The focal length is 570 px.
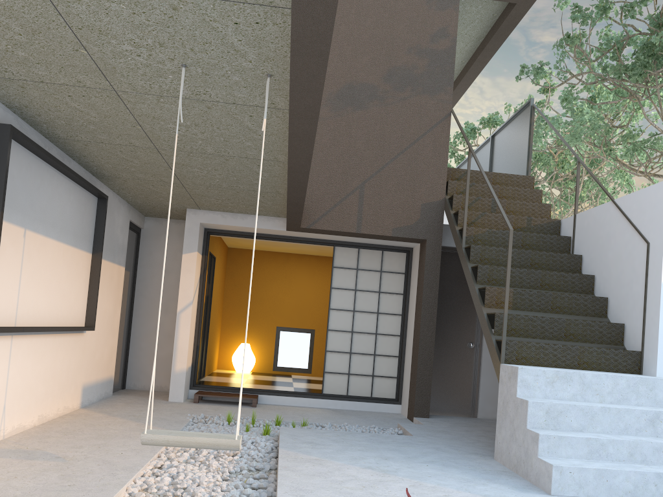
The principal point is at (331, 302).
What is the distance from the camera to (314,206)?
20.7 feet

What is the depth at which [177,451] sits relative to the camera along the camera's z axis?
418 cm

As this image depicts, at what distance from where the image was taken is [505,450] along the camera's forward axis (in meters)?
4.15

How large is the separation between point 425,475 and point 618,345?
2202 millimetres

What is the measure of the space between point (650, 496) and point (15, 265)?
4359mm

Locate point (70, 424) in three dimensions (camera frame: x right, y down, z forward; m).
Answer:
(-2.13, 1.00, 4.68)

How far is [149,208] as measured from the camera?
6.69 metres

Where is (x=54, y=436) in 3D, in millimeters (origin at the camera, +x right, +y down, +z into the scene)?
(-2031, 981, 4185)

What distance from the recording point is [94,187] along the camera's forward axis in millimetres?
5037

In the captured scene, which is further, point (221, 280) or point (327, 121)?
point (221, 280)

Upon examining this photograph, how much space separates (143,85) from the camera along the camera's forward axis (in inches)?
122

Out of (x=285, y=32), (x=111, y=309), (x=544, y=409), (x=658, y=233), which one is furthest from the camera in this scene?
(x=111, y=309)

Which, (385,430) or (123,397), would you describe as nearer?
(385,430)

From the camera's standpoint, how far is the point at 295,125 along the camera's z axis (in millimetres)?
3129

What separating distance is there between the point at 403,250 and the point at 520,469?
12.1ft

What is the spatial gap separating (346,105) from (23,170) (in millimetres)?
3614

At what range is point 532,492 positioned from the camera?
348cm

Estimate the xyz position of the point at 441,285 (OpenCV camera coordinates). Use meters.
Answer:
(1.31, -0.20, 6.82)

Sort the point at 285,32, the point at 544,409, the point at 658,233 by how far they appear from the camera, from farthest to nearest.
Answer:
the point at 658,233 > the point at 544,409 > the point at 285,32

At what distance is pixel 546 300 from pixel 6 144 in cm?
424

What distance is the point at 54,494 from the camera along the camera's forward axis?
9.49 feet

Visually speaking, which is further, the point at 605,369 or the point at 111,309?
the point at 111,309

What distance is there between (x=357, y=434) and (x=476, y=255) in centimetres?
203
